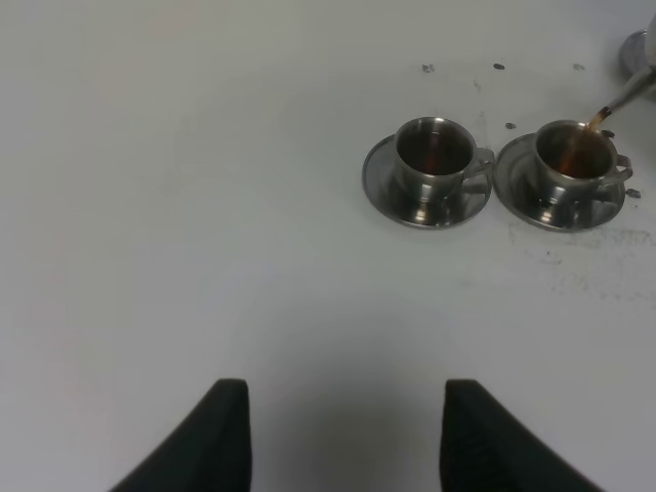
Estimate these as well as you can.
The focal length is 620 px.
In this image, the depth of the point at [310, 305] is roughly 38.9 centimeters.
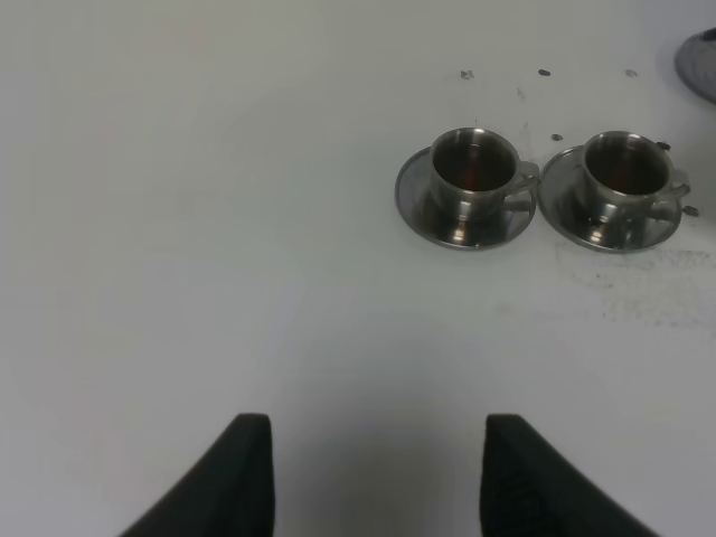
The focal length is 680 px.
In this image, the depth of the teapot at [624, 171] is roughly 43.7 centimeters.
